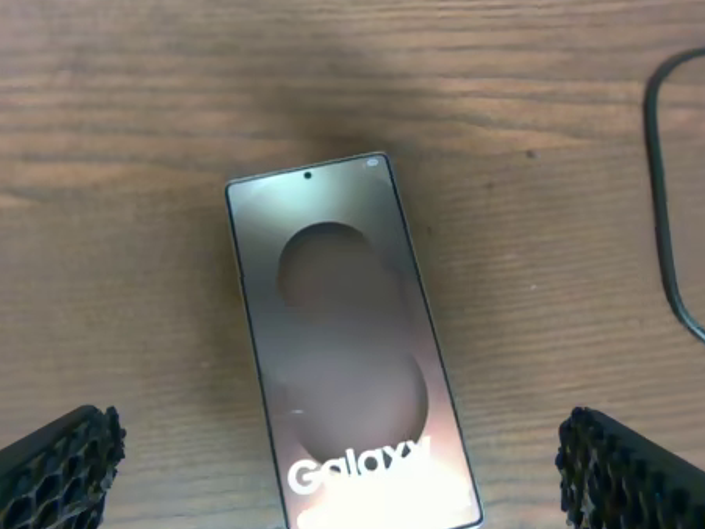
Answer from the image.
> how far till the fingertips are even with the phone
Give it in metres. Answer in JSON.
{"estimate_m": 0.069}
> Is the phone higher or lower than the gripper's aim point in the wrist camera, and by what distance (metres)? Answer in JSON. Positive means up.
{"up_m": -0.088}
> which way to nudge the arm for the phone, left or right
Answer in JSON.
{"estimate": "right"}
